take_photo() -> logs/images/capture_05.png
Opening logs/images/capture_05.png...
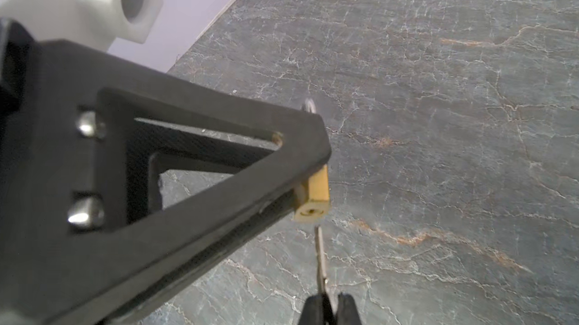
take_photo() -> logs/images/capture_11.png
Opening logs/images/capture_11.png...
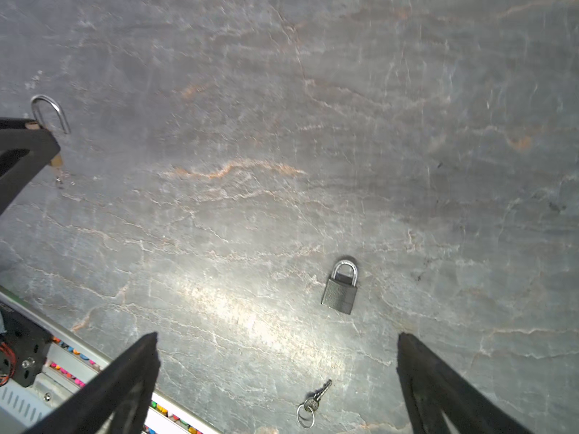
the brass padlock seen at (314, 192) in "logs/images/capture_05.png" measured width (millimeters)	12
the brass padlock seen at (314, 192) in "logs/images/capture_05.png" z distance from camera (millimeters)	96
